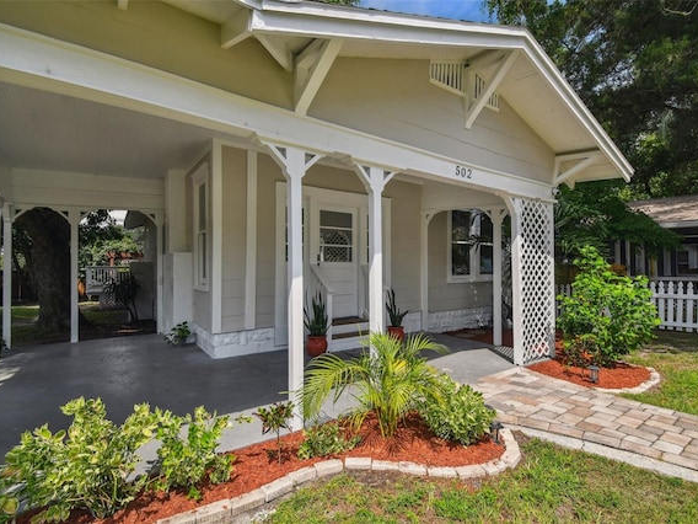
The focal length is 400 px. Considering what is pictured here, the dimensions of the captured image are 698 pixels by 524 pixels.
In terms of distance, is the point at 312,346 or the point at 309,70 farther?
the point at 312,346

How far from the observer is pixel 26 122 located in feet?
15.2

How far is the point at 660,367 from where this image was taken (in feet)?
18.9

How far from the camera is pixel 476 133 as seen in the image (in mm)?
5391

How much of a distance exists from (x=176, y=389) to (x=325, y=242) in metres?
3.34

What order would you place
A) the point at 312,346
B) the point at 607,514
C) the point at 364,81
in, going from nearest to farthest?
the point at 607,514, the point at 364,81, the point at 312,346

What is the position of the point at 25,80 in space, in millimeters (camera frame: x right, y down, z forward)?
(-1904, -1067, 2392)

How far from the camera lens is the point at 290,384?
3546 millimetres

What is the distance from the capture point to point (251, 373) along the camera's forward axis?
512 centimetres

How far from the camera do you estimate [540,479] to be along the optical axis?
2816 millimetres

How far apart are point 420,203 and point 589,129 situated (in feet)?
10.5

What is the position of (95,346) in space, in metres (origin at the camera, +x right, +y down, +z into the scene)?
(-4.42, 1.47, 7.06)

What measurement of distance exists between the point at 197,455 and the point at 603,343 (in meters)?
5.28

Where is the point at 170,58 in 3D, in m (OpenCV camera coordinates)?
(-1.27, -1.45, 2.87)

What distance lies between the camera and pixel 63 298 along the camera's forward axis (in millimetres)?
8983

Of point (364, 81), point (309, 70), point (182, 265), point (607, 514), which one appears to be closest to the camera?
point (607, 514)

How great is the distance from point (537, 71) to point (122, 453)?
5.85m

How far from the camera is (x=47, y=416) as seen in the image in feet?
12.7

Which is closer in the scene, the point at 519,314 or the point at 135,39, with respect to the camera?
the point at 135,39

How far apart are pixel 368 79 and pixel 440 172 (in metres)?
1.42

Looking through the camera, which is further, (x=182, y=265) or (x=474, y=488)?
(x=182, y=265)

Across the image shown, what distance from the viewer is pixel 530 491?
2.67 m

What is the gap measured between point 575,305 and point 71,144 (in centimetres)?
744
